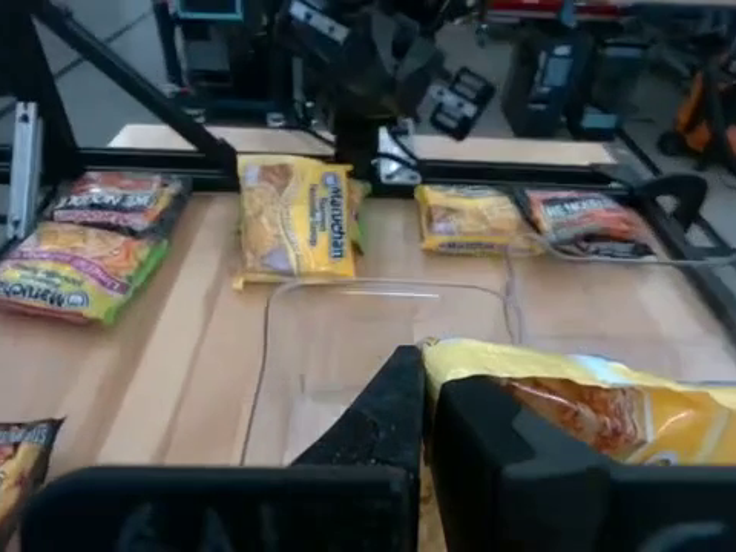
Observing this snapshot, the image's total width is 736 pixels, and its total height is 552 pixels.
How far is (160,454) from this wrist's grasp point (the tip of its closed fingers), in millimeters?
310

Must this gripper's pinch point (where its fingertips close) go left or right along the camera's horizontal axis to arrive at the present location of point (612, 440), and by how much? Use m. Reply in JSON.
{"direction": "right", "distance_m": 0.042}

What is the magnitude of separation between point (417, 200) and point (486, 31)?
389.7 cm

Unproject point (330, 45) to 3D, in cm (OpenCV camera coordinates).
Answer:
(-2.9, -18.0, 38.7)

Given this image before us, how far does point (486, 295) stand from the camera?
0.50 metres

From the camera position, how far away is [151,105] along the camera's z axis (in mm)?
549

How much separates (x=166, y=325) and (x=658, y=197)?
59.4cm

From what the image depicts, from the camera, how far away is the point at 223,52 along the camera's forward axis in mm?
2479

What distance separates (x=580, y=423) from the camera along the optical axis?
10.4 cm

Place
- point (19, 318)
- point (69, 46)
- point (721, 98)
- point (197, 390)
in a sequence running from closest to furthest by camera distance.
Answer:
point (197, 390), point (19, 318), point (69, 46), point (721, 98)

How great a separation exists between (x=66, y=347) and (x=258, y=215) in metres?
0.20

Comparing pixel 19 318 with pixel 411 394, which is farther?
pixel 19 318

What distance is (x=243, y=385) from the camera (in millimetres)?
400

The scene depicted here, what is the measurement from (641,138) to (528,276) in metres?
2.73

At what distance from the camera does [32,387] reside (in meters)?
0.39

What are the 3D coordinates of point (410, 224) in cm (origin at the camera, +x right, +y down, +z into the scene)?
(5.0, -6.1, 58.7)

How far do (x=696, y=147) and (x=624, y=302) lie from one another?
2571 millimetres

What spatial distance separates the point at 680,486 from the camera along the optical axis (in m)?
0.03

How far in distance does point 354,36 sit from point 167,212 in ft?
0.97

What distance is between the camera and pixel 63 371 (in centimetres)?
40.2

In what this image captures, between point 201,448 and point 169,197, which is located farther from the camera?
point 169,197

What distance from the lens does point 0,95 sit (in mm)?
660

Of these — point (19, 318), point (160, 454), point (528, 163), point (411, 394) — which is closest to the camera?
point (411, 394)

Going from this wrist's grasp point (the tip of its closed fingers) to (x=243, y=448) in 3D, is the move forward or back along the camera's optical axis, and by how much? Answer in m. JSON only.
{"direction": "forward", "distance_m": 0.250}

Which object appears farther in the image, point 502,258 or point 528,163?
point 528,163

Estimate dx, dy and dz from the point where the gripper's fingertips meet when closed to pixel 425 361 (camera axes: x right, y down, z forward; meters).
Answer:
(0.001, -0.003, -0.015)

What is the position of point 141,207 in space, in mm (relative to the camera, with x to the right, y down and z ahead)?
(-247, -75, 540)
